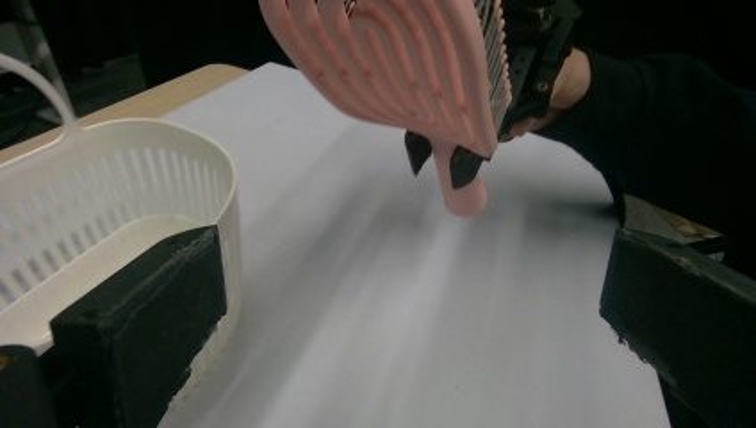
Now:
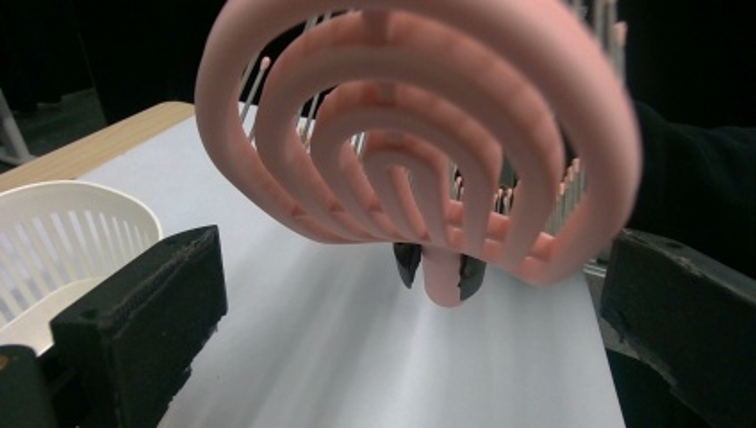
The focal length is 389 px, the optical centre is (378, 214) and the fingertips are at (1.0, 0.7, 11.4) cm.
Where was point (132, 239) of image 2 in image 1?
[200, 177]
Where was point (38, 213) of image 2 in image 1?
[119, 147]
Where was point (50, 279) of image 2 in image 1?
[126, 211]
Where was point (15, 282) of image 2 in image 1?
[98, 211]
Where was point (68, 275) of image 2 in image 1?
[140, 209]
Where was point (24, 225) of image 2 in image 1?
[107, 158]
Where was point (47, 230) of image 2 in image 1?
[126, 164]
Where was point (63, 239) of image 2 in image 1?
[138, 174]
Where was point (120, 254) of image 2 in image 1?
[186, 191]
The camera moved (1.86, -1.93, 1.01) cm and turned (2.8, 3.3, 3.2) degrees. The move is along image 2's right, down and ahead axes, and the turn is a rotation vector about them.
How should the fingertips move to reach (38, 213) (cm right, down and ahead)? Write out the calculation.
Same point in image 1: (119, 147)
Lens distortion: small
Without the rotation = (119, 147) rotated by (-2.8, -3.3, -3.2) degrees = (84, 180)
Shift in x = 84 - 38 = 46 px
Pixels from centre = 84 - 378 = -294 px
Depth = (focal length × move right - pixels from centre × move ahead) / shift = (389 × 1.86 - (-294) × 1.01) / 46 = (723.54 - (-296.94)) / 46 = 1020.48 / 46 = 22.2 cm
Right of the camera ≈ -19.7 cm
Down from the camera ≈ -0.1 cm
Offset = (right, down, depth) - fingertips = (-19.7, -0.1, 22.2) - (1.0, 0.7, 11.4) = (-20.7, -0.8, 10.8) cm
If I closed now, would that point be between the fingertips? no
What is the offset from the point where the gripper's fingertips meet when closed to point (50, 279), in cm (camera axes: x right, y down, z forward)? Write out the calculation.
Same point in image 1: (126, 211)
Lens distortion: small
Without the rotation = (126, 211) rotated by (-2.8, -3.3, -3.2) degrees = (93, 246)
Shift in x = 93 - 50 = 43 px
Pixels from centre = 93 - 378 = -285 px
Depth = (focal length × move right - pixels from centre × move ahead) / shift = (389 × 1.86 - (-285) × 1.01) / 43 = (723.54 - (-287.85)) / 43 = 1011.39 / 43 = 23.5 cm
Right of the camera ≈ -20.1 cm
Down from the camera ≈ 4.0 cm
Offset = (right, down, depth) - fingertips = (-20.1, 4.0, 23.5) - (1.0, 0.7, 11.4) = (-21.1, 3.3, 12.1) cm
If I closed now, would that point be between the fingertips? no
